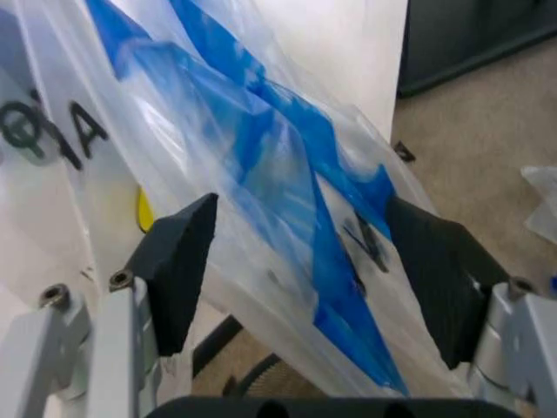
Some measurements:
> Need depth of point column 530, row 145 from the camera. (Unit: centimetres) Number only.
72
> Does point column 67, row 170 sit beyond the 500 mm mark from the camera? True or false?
false
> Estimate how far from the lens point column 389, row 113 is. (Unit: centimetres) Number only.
64
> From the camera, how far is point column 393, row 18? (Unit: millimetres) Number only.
514
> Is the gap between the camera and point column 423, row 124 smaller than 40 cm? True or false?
false
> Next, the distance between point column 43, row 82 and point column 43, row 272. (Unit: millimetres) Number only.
161
